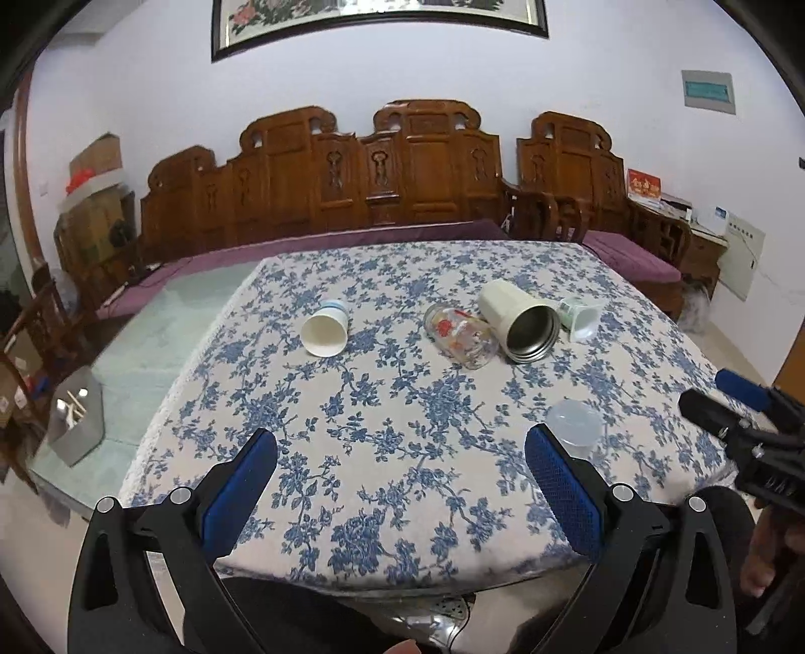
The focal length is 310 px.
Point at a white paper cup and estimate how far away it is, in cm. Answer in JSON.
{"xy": [322, 334], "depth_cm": 44.2}
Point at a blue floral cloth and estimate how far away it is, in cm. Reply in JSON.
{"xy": [401, 482], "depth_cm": 28.7}
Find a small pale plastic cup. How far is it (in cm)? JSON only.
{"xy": [574, 423], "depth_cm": 23.4}
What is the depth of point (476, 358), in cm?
43.1
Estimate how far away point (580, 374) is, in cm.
39.0
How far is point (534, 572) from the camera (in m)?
0.206
